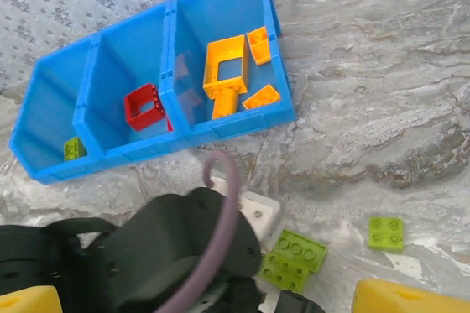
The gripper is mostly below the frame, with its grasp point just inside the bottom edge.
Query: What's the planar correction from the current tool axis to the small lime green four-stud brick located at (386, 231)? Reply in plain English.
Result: Move the gripper 190 millimetres to the right and 125 millimetres down.
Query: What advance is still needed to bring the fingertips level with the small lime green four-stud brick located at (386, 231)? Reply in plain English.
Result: Estimated 210 millimetres.
